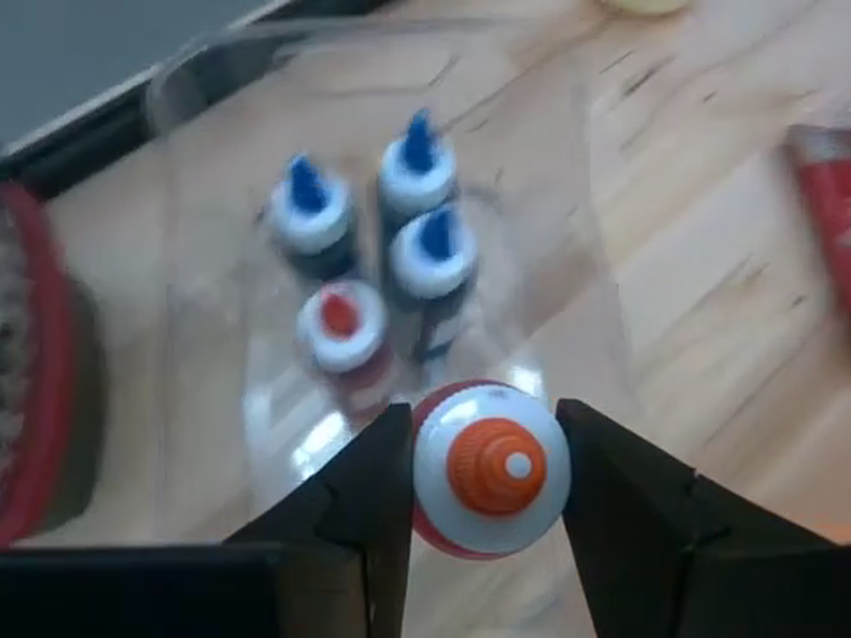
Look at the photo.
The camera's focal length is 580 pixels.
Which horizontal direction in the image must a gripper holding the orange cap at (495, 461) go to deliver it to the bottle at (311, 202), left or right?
left

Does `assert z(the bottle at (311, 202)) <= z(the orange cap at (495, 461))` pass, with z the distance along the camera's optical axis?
no

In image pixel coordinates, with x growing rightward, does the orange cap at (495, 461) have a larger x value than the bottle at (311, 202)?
yes

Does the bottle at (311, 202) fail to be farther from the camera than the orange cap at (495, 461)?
no

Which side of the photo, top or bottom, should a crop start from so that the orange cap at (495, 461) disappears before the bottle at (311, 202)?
bottom

